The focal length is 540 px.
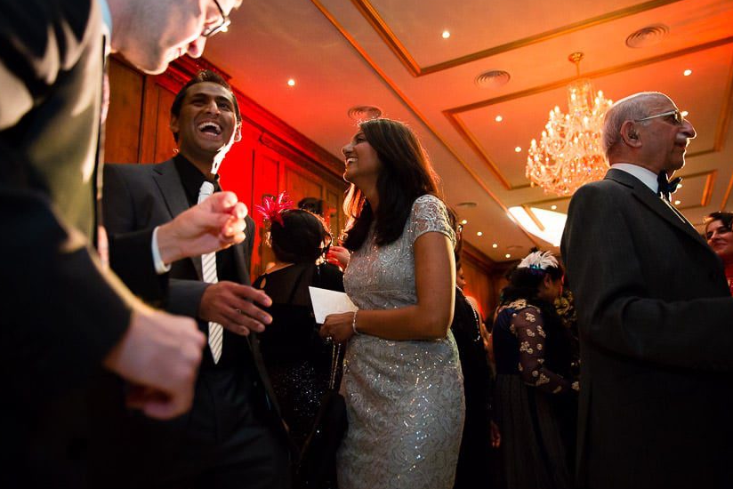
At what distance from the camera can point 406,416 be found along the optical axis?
5.40 ft

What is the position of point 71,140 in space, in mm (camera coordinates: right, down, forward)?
(-360, -128, 675)

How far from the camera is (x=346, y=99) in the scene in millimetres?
6280

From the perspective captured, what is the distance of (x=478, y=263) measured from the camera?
1545 cm

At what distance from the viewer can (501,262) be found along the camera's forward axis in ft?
54.0

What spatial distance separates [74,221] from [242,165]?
218 inches

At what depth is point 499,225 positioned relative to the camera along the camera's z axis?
12.0 meters

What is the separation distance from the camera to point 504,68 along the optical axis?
567cm

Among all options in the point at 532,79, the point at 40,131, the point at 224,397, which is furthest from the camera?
the point at 532,79

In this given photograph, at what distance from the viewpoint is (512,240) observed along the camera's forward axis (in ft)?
44.5

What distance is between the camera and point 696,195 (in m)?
9.72

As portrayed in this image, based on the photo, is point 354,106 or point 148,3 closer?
point 148,3

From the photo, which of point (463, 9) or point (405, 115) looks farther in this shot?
point (405, 115)

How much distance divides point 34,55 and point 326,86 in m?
5.66

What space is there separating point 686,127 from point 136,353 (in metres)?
1.92

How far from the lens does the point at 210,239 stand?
3.49ft

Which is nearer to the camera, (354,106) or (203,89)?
(203,89)

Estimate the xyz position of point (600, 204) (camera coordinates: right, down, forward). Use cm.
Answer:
(67, -11, 152)

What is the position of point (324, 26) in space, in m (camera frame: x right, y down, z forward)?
(-0.38, -1.99, 4.91)

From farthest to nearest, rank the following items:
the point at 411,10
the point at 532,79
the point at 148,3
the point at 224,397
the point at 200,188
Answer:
the point at 532,79
the point at 411,10
the point at 200,188
the point at 224,397
the point at 148,3

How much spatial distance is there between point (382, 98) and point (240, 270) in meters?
5.05

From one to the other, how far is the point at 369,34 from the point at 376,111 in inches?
64.9

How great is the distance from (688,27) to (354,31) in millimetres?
3224
